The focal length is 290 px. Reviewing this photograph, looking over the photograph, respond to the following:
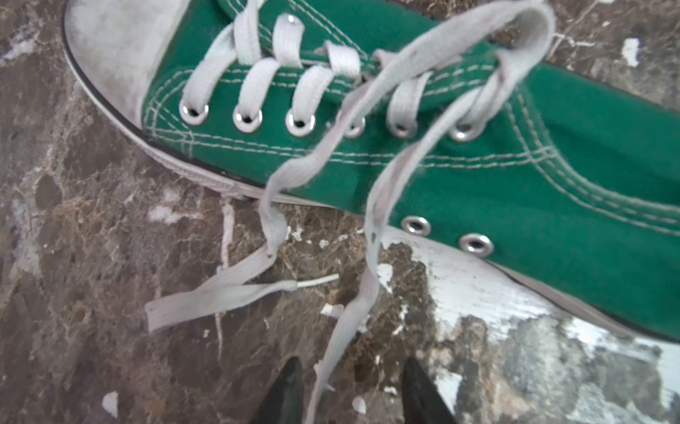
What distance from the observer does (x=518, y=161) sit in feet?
0.256

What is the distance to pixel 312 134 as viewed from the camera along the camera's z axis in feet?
0.314

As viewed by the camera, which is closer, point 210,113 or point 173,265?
point 210,113

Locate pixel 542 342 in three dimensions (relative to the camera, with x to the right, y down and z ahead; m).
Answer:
(0.079, 0.048, 0.112)

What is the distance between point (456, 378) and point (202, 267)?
119mm

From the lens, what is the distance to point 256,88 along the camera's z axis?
9.3 cm

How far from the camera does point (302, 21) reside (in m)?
0.104

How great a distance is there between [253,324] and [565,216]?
0.122m

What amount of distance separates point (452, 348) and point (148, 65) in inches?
5.86

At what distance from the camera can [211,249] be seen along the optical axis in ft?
0.452

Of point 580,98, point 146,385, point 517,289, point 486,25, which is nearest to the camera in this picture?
point 486,25

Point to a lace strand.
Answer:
(344, 333)

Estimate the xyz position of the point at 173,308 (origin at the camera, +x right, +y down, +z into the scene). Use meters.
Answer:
(-0.075, 0.041, 0.136)

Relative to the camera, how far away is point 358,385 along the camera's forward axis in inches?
4.82

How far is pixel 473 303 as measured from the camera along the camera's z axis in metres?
0.117

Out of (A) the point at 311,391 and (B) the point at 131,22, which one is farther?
(A) the point at 311,391

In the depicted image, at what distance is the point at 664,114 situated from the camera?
84mm

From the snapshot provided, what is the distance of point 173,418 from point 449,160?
0.155 m
